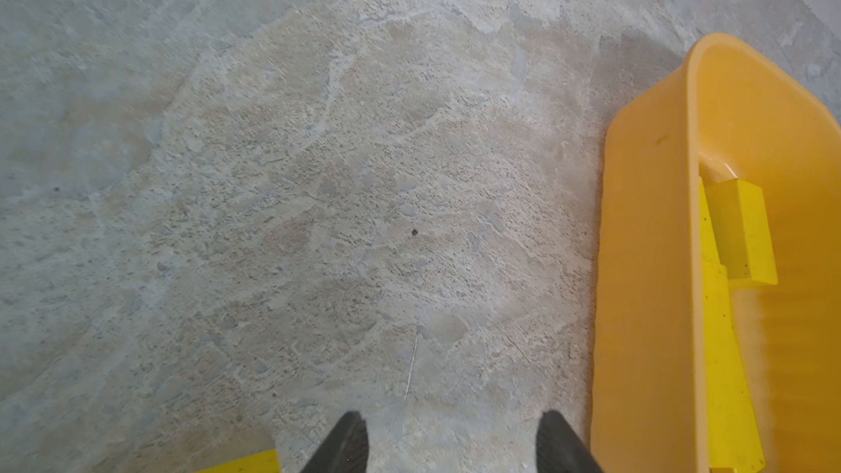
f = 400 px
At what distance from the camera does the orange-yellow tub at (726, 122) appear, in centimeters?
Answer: about 25.6 cm
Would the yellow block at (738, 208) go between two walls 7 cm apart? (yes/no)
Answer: yes
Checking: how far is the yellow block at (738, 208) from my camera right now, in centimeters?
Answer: about 23.8 cm
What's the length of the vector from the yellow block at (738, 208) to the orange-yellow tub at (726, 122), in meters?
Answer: about 0.055 m
